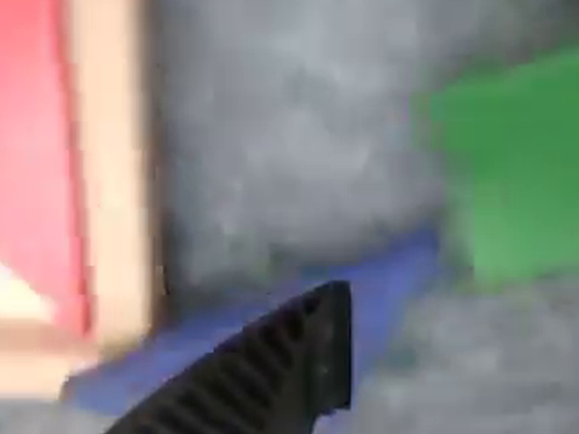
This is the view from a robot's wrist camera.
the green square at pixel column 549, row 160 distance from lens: 13 cm
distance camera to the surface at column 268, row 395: 10 cm
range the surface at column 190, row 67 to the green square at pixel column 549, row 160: 6 cm
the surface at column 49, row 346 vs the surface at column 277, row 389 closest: The surface at column 277, row 389
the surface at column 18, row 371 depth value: 16 cm
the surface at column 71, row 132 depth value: 14 cm
